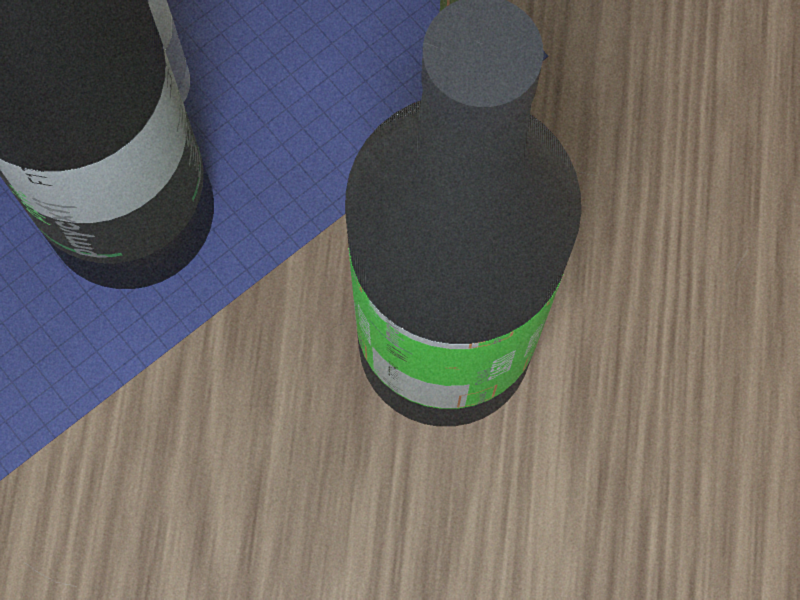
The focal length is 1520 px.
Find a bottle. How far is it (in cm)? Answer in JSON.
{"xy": [460, 222], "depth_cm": 44.3}
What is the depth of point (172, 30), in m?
0.643
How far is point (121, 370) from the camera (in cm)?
66.2
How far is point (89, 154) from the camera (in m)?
0.520
